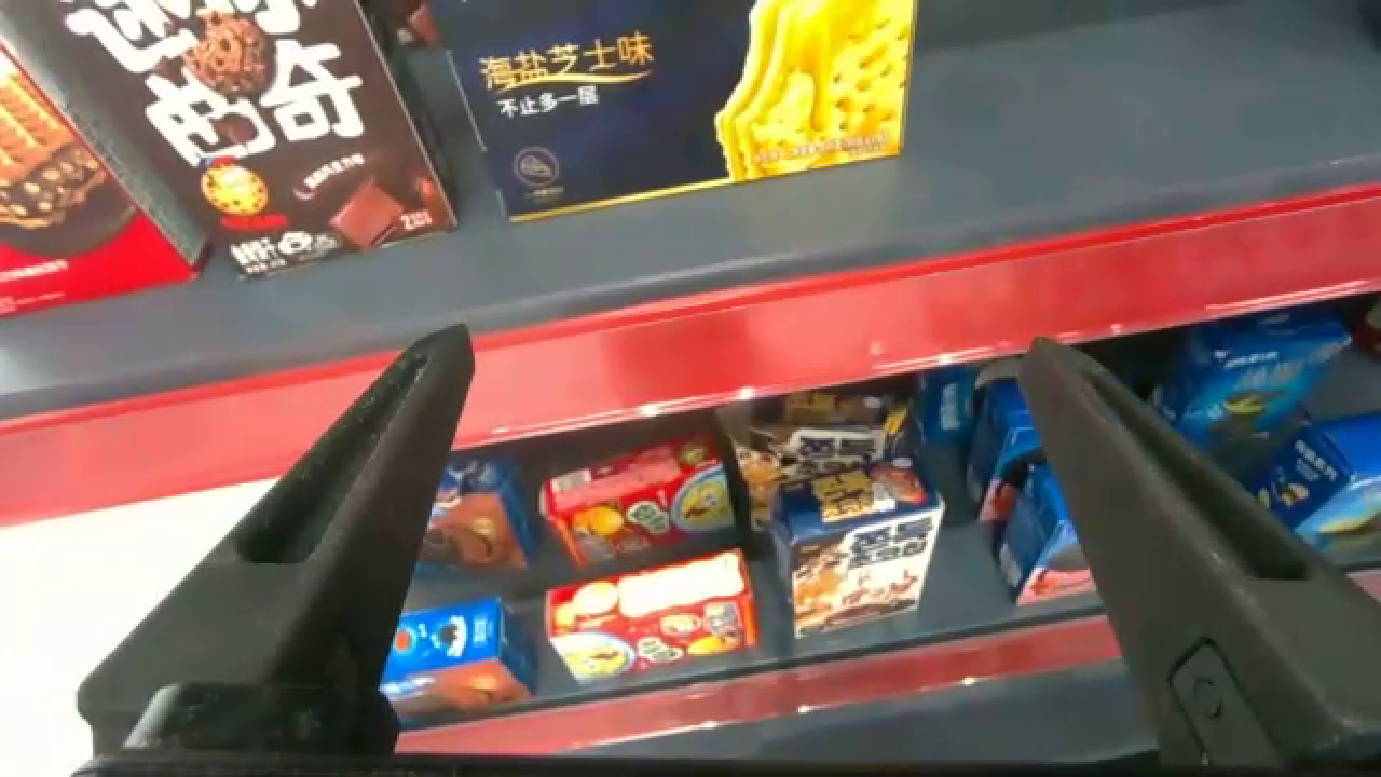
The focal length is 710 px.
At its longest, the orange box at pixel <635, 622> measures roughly 144 millimeters.
